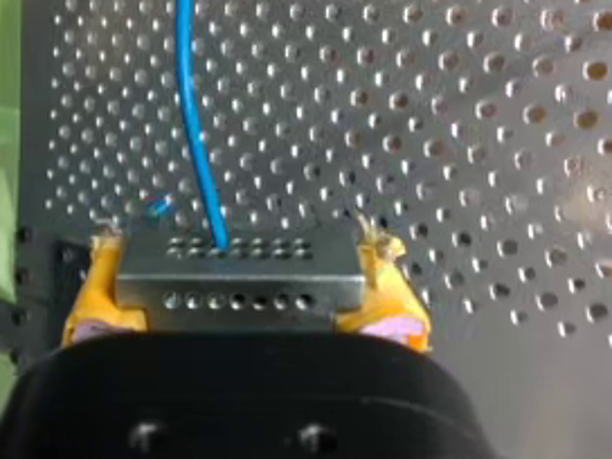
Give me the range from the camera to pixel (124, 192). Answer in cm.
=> around 40.9 cm
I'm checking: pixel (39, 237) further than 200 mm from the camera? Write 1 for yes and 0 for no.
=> 1
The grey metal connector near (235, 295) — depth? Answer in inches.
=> around 4.6 in
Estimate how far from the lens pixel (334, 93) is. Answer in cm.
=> around 34.0 cm
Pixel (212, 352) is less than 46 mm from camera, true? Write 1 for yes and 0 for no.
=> 0
